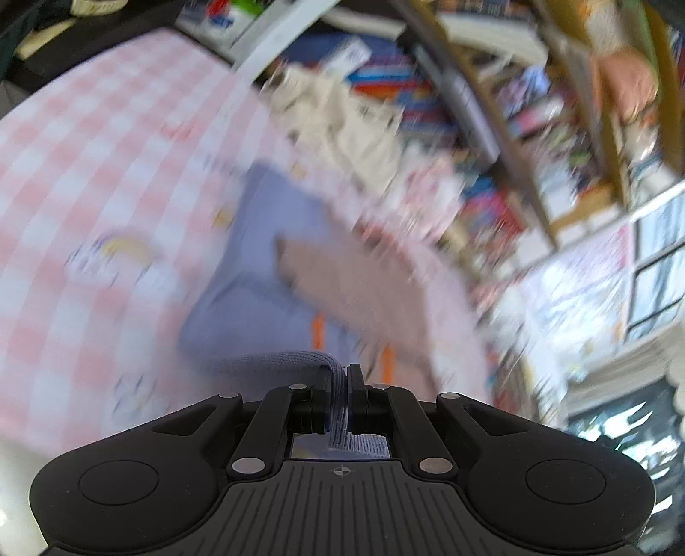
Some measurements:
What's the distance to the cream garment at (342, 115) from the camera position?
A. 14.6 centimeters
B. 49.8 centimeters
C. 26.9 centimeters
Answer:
B.
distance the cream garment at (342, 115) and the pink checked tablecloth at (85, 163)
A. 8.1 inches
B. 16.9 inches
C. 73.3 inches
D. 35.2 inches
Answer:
B.
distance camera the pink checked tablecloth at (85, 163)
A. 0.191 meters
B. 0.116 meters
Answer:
A.
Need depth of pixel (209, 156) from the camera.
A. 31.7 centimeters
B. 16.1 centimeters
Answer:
A.
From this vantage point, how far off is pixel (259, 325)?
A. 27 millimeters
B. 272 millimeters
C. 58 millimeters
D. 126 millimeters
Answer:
B.
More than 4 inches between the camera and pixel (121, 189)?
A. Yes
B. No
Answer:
A.
